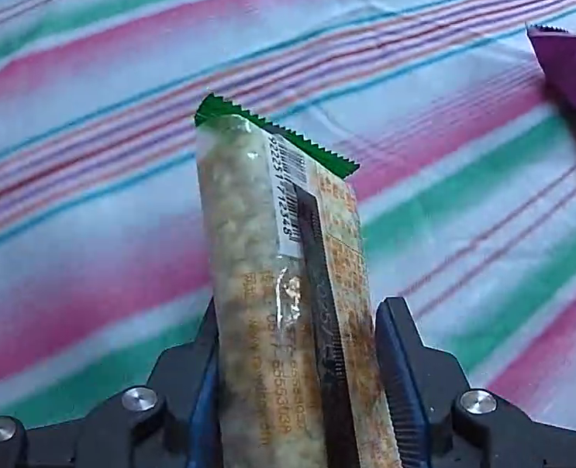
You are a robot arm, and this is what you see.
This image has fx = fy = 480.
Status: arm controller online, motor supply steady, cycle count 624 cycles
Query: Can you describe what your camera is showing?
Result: A clear-wrapped, pale grainy snack with a green crimped end sits between dark gripper fingers above a striped cloth, with part of a purple item at the edge.
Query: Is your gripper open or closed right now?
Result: Partly closed, around a packet
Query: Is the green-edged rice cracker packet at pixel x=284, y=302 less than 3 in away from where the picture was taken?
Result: No.
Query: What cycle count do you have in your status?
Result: 624 cycles
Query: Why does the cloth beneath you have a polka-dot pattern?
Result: It doesn't; the cloth is striped.
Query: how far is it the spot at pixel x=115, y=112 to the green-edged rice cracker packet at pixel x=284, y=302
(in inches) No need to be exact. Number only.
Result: 4
